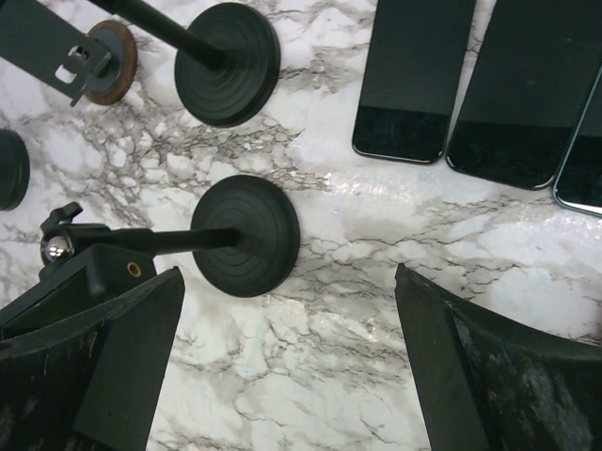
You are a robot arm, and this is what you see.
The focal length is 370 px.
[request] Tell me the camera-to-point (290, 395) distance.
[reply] 332 millimeters
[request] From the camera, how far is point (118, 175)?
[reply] 416 millimeters
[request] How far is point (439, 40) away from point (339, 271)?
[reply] 191 millimeters
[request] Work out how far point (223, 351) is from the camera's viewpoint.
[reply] 362 millimeters
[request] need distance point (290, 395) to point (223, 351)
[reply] 79 millimeters
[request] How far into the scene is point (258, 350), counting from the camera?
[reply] 345 millimeters
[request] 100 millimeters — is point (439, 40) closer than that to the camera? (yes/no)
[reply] No
